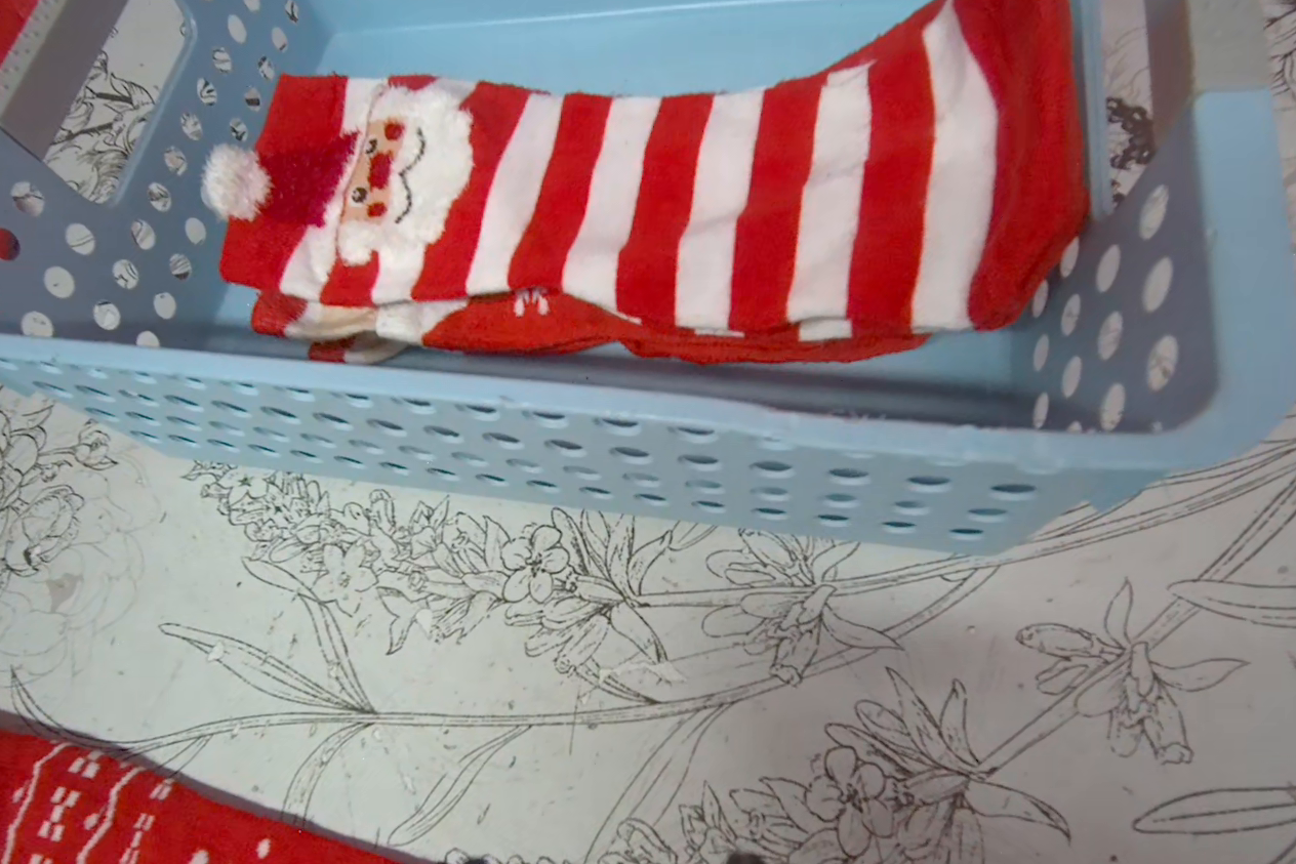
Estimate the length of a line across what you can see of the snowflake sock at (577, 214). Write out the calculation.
True size ≈ 22.7 cm
Opposite edges: (227, 275), (1078, 128)
Apparent size = sqrt((1078 - 227)^2 + (275 - 128)^2) = 864 px
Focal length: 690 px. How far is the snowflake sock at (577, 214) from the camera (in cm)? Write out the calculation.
Depth = focal length * true size / apparent size = 690 * 22.7 / 864 = 18.1 cm
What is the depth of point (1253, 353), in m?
0.102
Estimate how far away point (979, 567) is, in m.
0.179
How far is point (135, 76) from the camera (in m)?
0.328
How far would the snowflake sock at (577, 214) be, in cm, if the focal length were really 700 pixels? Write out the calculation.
Depth = focal length * true size / apparent size = 700 * 22.7 / 864 = 18.4 cm
